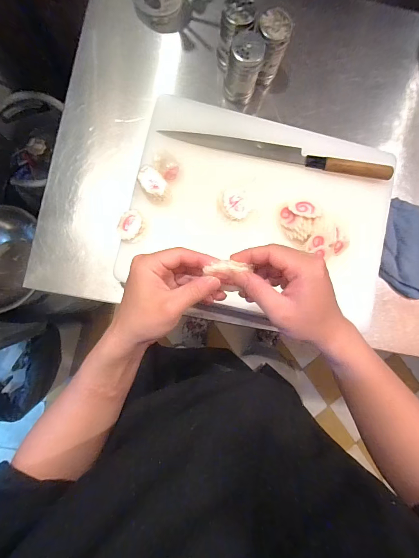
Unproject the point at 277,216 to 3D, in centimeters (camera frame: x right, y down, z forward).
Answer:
(10.3, -9.4, 45.6)

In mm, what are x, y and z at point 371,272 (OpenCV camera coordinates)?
(259, -10, 482)

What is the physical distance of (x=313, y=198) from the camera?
45.6 centimetres

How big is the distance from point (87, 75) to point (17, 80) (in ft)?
2.025

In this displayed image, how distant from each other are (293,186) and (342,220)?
0.092 metres

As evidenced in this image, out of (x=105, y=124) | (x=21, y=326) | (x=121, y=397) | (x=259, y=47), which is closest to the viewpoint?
(x=121, y=397)

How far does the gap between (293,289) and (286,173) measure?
253 millimetres

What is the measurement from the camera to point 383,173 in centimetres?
46.2

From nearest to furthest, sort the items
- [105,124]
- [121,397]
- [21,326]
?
[121,397], [105,124], [21,326]

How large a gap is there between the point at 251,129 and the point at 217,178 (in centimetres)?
10.0

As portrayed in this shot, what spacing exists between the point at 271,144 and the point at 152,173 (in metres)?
0.190

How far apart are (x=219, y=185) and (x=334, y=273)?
0.228 meters

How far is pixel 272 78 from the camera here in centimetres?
52.4

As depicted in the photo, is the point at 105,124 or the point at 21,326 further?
the point at 21,326

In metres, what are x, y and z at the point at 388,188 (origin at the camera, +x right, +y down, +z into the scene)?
(0.280, -0.142, 0.469)

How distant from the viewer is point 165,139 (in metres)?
0.450

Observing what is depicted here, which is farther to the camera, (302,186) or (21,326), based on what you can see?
(21,326)

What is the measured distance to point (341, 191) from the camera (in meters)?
0.462

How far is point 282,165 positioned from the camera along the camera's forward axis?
46.1 cm

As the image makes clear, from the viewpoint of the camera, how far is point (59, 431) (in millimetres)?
306

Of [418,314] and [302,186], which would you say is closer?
[302,186]

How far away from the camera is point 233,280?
11.71 inches

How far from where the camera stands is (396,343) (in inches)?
19.89
